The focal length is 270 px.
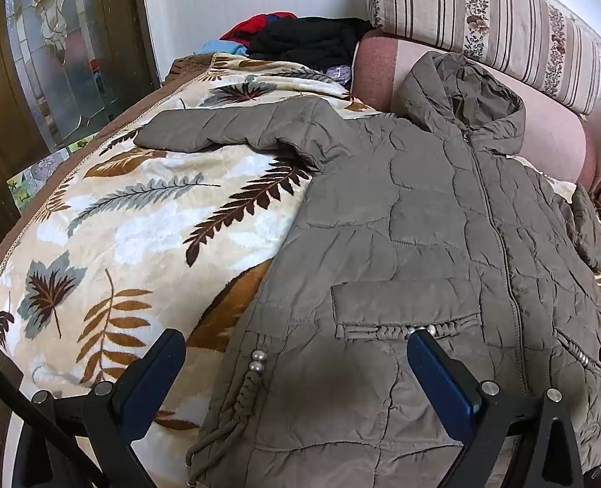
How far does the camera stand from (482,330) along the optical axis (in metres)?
0.191

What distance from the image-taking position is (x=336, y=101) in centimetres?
52.4

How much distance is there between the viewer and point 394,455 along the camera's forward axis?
0.434 feet

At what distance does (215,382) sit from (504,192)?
458 millimetres

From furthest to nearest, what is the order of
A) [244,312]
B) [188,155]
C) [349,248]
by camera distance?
[188,155]
[349,248]
[244,312]

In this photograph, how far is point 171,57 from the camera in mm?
867

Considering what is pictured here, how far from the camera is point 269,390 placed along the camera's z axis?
0.536ft

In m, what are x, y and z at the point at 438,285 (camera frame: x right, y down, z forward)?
(0.129, 0.037, 0.222)

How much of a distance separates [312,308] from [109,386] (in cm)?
16.5

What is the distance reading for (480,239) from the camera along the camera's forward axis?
265 millimetres

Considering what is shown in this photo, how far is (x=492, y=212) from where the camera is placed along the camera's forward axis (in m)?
0.297

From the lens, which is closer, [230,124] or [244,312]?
[244,312]

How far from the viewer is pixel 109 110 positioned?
0.727 m

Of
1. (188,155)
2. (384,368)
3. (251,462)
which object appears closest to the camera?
(251,462)

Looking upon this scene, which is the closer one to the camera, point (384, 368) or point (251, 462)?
point (251, 462)

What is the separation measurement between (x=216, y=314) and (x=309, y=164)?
8.85 inches

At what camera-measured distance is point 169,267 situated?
0.822 ft

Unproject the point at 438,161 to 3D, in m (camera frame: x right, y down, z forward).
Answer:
(0.212, -0.129, 0.353)

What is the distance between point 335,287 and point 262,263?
3.29 inches

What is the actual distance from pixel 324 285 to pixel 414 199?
167 millimetres

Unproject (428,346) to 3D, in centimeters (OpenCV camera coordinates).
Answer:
(5.0, 3.9, 8.9)

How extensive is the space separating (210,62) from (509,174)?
2.656 feet
